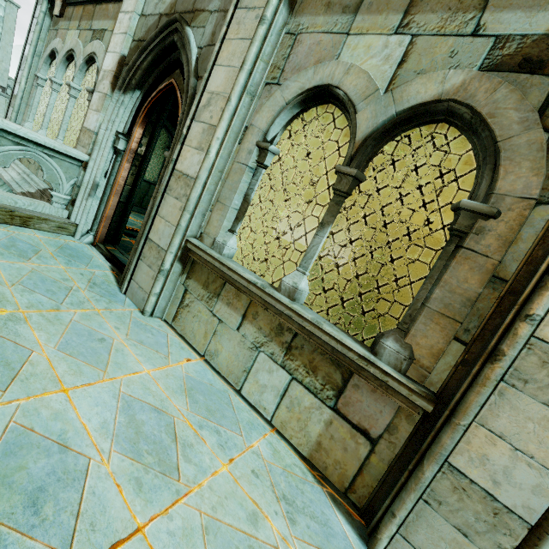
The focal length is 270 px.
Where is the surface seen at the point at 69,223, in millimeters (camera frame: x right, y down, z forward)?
(-3223, -804, 4324)

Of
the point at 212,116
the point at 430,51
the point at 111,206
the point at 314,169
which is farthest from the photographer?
the point at 314,169

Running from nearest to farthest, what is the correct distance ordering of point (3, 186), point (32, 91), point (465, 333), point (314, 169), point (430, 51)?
point (465, 333), point (430, 51), point (3, 186), point (32, 91), point (314, 169)

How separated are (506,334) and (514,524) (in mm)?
974

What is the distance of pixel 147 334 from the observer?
2844 millimetres

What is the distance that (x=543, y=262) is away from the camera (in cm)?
152

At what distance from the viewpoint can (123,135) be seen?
411cm

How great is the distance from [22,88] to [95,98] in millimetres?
3965

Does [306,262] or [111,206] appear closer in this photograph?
[306,262]

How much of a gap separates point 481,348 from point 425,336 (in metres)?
0.31

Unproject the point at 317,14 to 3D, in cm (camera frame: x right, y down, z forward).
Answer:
(40, -240, 253)

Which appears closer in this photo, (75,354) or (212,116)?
(75,354)

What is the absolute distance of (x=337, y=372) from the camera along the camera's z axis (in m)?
2.13

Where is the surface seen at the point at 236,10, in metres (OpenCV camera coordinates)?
(-0.40, -2.75, 2.86)

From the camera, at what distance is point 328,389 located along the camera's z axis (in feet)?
7.09

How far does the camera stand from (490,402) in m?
1.53

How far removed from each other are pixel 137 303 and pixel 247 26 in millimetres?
3195

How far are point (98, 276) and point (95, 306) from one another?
2.71 feet

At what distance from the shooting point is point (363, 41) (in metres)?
2.27

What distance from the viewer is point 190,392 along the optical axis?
235 centimetres

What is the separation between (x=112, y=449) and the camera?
1621 millimetres

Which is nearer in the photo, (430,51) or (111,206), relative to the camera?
(430,51)

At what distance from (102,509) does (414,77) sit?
10.8 feet
